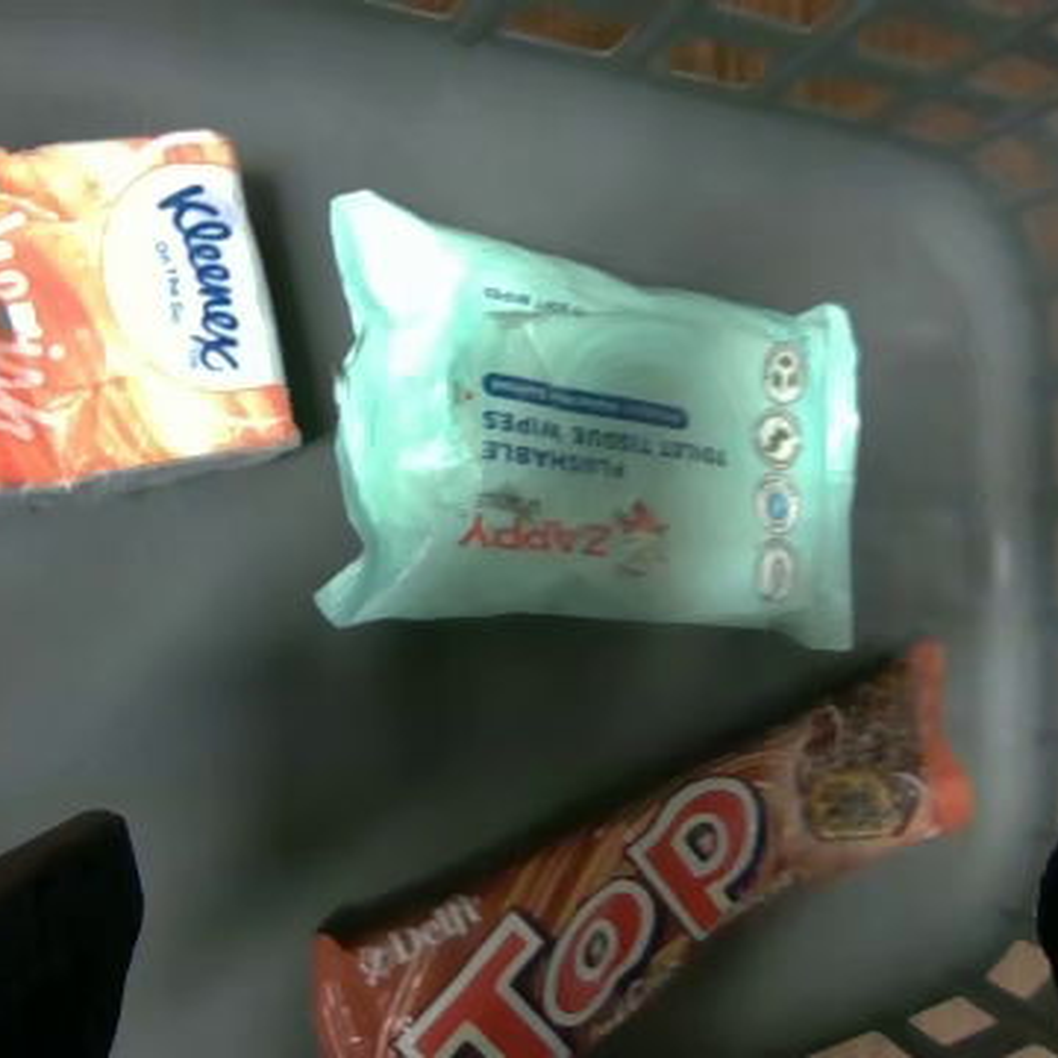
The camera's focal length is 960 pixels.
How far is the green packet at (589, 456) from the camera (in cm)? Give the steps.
Physical span ~ 7.4 cm
Endpoints: (582, 615), (599, 272)
Span in the image = sqrt((599 - 582)**2 + (615 - 272)**2) = 343 px
Distance from the camera = focal length * physical span / span in the image = 960 * 7.4 / 343 = 20.7 cm
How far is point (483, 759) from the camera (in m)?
0.21
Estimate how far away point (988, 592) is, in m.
0.28
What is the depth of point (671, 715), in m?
0.23
